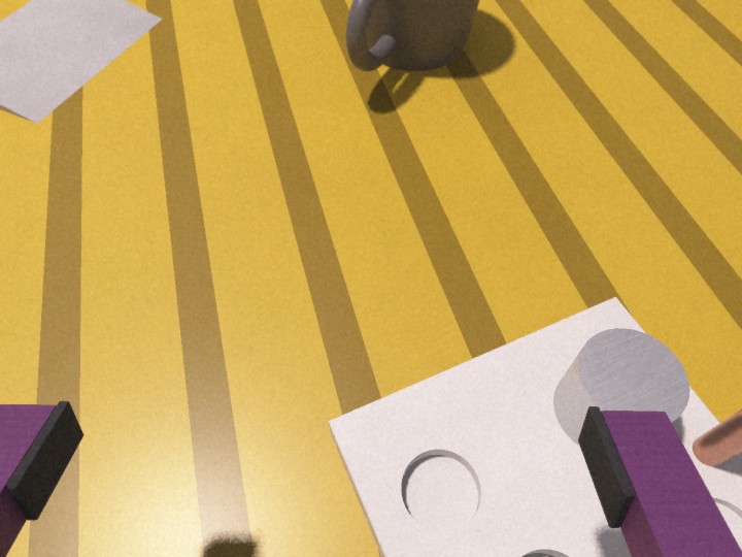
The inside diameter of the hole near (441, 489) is 0.024 metres.
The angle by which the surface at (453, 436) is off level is 0 degrees.
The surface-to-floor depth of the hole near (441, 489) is 0.006 metres.
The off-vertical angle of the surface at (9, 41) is 79 degrees.
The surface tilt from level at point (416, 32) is 84 degrees.
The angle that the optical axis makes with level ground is 56 degrees.
